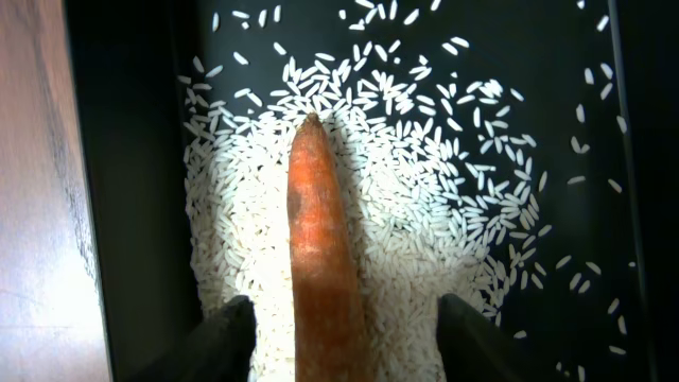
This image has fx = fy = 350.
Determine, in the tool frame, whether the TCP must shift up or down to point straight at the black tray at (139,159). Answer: up
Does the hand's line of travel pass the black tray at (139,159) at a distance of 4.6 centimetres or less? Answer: no
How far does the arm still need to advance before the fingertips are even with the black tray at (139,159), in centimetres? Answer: 3.2 centimetres
